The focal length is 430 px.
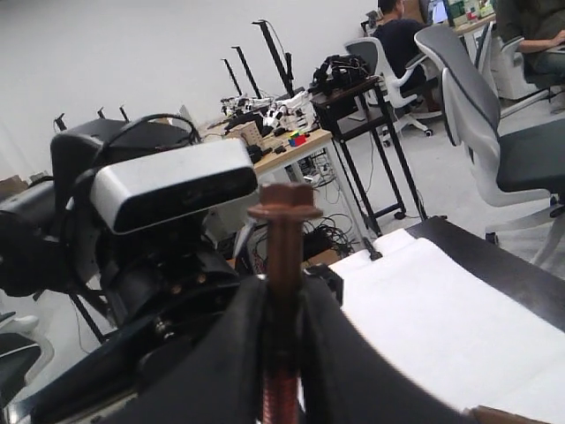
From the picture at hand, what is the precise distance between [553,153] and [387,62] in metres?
2.273

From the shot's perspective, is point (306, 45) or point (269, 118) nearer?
point (269, 118)

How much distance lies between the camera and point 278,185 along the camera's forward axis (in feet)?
0.355

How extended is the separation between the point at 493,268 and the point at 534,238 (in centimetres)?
145.9

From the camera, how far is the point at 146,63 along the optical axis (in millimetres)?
4695

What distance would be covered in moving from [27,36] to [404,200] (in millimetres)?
4204

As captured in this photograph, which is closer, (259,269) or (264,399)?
(264,399)

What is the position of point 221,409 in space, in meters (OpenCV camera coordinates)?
(-0.009, 0.031, 0.063)

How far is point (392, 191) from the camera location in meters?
2.931

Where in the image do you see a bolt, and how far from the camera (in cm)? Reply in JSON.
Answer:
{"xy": [284, 217], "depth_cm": 10.4}

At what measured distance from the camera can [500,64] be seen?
341.6cm

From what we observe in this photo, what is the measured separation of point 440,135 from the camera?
3.617 m

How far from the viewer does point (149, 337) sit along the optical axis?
0.635ft

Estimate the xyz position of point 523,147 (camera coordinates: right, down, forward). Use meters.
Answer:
(0.936, -0.174, 1.703)

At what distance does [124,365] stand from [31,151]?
5.355 metres

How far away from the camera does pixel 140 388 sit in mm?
190

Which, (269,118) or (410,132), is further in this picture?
(410,132)

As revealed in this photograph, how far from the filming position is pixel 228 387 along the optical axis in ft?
0.227
